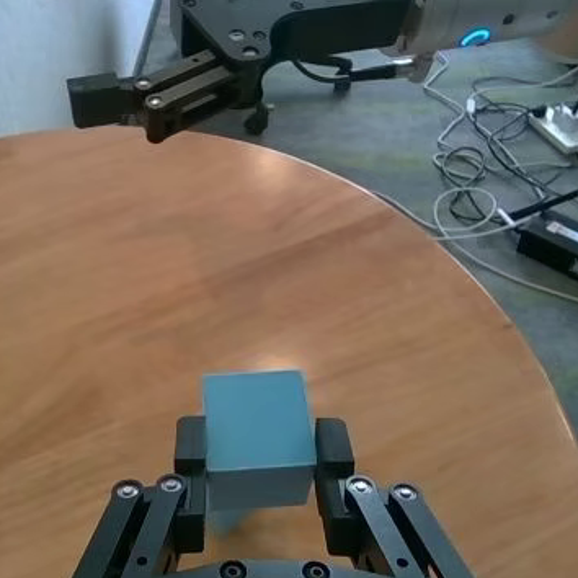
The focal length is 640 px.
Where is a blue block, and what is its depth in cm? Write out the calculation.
Position in the image: (258, 422)
Opposite edges: (256, 372), (262, 507)
Apparent size = sqrt((262 - 256)**2 + (507 - 372)**2) = 135 px
Physical size ~ 3.9 cm
Depth = focal length * physical size / apparent size = 640 * 3.9 / 135 = 18.5 cm
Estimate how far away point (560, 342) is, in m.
1.27
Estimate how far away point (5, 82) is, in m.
1.05
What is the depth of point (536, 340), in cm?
127.0
